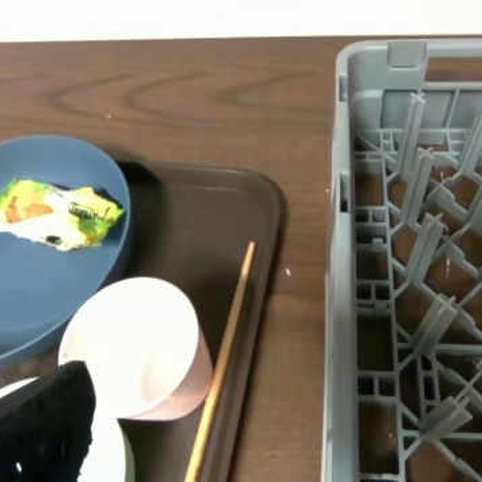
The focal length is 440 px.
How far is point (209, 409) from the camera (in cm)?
29.0
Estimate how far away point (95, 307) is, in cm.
24.5
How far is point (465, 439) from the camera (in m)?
0.263
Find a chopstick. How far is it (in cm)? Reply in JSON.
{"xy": [222, 359], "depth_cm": 30.6}
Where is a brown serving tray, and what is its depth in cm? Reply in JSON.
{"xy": [208, 209], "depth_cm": 38.1}
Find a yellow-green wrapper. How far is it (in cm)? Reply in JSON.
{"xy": [62, 218], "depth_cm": 34.9}
